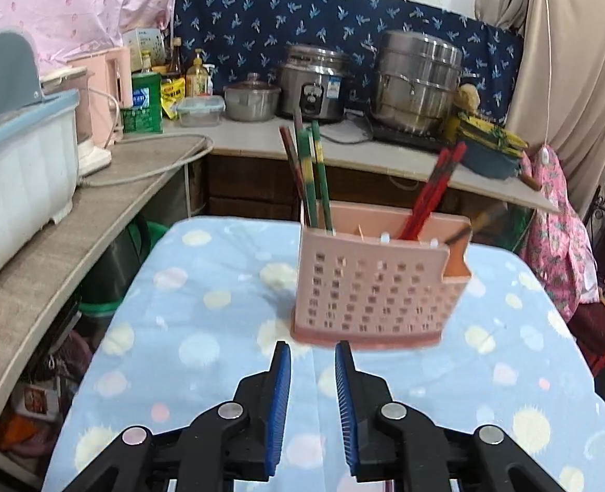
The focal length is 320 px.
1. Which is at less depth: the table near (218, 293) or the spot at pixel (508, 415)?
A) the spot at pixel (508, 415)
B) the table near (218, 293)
A)
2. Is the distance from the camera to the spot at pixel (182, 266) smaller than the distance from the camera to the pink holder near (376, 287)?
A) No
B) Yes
A)
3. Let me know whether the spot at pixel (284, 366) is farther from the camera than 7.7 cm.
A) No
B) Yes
B)
